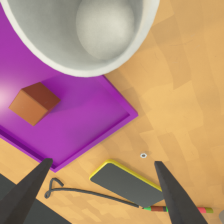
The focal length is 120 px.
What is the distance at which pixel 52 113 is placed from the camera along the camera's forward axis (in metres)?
0.172

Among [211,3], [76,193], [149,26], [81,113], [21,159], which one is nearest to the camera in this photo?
[149,26]

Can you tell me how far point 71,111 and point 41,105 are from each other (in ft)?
0.144

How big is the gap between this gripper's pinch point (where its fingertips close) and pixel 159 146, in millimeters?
111

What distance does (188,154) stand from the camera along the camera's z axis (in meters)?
0.191

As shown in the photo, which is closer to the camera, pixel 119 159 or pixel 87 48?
pixel 87 48

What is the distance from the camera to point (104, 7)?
0.362ft

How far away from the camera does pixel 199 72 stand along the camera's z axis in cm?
13.3

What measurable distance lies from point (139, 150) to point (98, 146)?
68 millimetres

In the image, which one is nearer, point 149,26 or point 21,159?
point 149,26

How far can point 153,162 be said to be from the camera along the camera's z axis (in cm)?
20.5

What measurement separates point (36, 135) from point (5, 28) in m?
0.146

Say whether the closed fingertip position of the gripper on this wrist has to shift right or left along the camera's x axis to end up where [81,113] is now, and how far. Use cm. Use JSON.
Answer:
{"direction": "left", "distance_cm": 3.5}

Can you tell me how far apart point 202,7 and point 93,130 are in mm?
183

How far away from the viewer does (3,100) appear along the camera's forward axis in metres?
0.168

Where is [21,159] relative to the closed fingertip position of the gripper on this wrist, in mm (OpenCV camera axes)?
(-170, 44, 114)

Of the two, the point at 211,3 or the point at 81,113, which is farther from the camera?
the point at 81,113

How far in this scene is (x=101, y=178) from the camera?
0.743ft

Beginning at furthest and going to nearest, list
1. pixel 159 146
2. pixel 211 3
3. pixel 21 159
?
1. pixel 21 159
2. pixel 159 146
3. pixel 211 3

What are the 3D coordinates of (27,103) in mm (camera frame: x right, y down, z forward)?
(-93, -9, 128)

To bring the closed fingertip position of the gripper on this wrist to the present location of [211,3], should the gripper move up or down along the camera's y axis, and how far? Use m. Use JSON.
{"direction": "up", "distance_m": 0.147}

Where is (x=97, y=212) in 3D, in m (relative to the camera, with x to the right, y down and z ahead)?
(-0.039, 0.268, 0.310)

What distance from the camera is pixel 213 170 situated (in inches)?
7.98

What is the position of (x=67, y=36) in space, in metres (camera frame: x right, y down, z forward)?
(-0.037, -0.063, 0.098)

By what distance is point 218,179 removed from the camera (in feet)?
0.695

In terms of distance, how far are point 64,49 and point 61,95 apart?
8.4 cm

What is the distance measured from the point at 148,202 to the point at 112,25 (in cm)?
32.1
